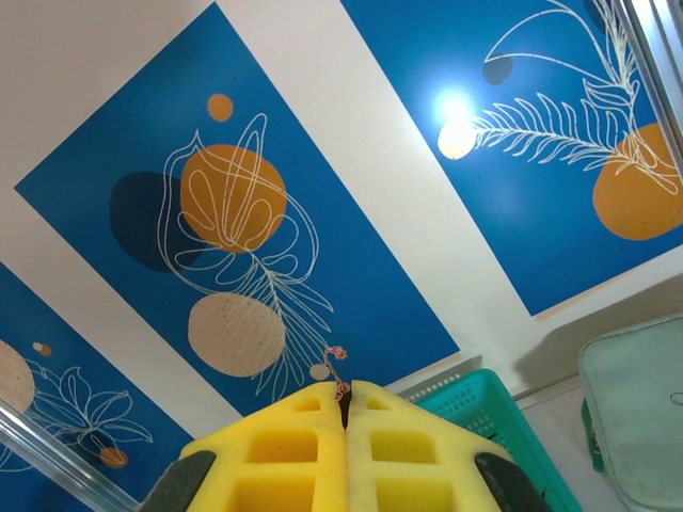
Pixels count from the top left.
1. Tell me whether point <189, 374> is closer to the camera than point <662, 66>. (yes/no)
No.
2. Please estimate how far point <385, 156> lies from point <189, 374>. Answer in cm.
Approx. 51.9 centimetres.
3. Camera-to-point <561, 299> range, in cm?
Approx. 64.1 centimetres.
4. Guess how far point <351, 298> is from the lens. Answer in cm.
Approx. 66.4 centimetres.
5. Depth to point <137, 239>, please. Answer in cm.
Approx. 64.6 centimetres.
